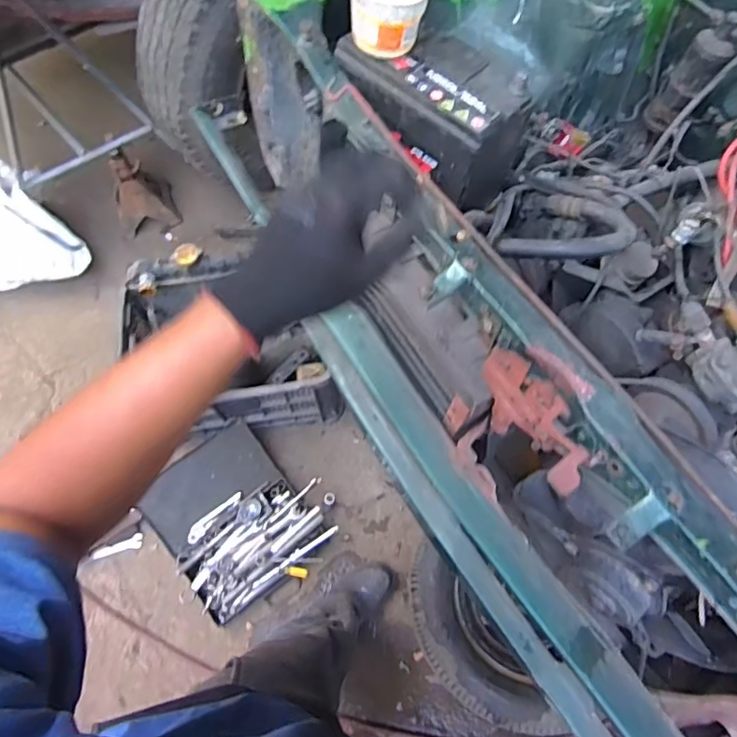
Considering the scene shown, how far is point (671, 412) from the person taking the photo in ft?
2.279

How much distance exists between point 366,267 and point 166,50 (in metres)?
1.390

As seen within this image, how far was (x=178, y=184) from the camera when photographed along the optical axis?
2.068 metres

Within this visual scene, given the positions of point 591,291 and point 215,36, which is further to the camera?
point 215,36

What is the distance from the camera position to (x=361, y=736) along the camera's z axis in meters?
1.299

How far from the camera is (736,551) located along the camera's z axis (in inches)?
18.75

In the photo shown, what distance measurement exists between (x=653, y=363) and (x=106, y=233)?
1.773 meters

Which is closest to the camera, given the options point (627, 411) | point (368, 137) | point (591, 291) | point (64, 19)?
point (627, 411)

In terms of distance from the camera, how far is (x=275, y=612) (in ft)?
4.696

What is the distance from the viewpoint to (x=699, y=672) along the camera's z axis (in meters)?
0.794

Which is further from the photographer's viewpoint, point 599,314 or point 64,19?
point 64,19

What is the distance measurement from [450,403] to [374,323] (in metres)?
0.140

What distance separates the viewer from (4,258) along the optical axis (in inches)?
71.10

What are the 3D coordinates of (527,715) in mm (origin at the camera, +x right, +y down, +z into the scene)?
(333, 727, 1184)

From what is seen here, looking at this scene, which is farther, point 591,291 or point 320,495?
point 320,495

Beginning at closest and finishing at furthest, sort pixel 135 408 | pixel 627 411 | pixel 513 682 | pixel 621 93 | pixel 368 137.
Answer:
pixel 135 408 < pixel 627 411 < pixel 368 137 < pixel 621 93 < pixel 513 682

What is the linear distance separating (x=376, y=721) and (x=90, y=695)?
697mm

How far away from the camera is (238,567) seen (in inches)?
55.37

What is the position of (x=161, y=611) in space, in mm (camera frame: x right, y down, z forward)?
(-531, 622, 1444)

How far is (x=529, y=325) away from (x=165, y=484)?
119.9 cm

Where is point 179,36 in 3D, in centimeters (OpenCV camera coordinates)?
(-47.1, -82.7, 140.3)

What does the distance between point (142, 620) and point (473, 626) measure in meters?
0.835

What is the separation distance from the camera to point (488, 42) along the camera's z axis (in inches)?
34.47
